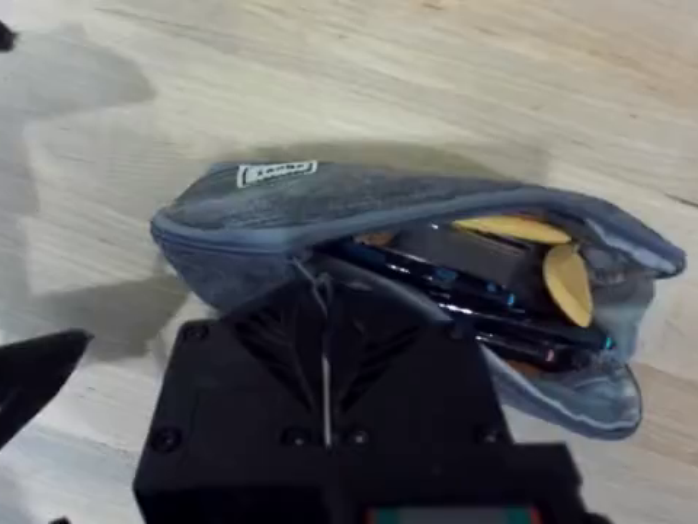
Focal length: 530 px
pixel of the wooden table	287,73
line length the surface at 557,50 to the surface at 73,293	11.5 in
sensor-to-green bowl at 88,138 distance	can't see any green bowl
